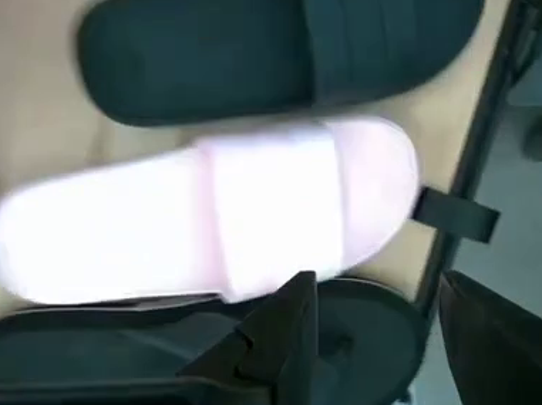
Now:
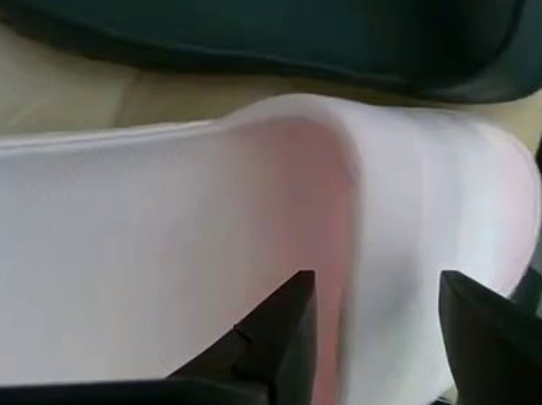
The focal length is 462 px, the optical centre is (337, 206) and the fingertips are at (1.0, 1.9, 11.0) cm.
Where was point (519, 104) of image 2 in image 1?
[440, 83]
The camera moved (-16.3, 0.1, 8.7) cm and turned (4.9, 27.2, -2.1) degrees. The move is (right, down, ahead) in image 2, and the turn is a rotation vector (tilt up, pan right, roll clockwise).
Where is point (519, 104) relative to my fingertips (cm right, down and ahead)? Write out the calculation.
Same point in image 1: (440, 83)
Lens distortion: small
With the camera's turn undone = (440, 83) rotated by (-4.9, -27.2, 2.1) degrees = (220, 124)
Shift in x = 220 - 519 = -299 px
Pixels from centre = 220 - 337 = -117 px
Depth = (focal length × move right - pixels from centre × move ahead) / shift = (462 × (-16.3) - (-117) × 8.7) / (-299) = (-7530.6 - (-1017.9)) / (-299) = -6512.7 / (-299) = 21.8 cm
Right of the camera = (x - centre x) × depth / focal length = (519 - 337) × 21.8 / 462 = 8.6 cm
Down from the camera = (y - centre y) × depth / focal length = (104 - 206) × 21.8 / 462 = -4.8 cm
Offset = (right, down, depth) - fingertips = (8.6, -4.8, 21.8) - (1.0, 1.9, 11.0) = (7.6, -6.7, 10.8) cm
Between the fingers? no
